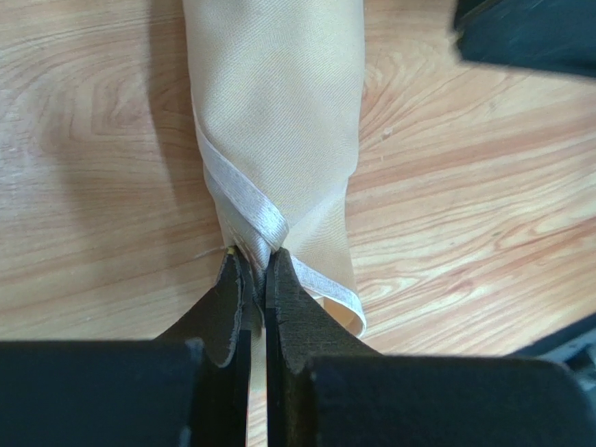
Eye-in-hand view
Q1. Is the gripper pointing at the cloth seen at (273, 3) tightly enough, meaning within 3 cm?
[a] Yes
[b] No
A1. b

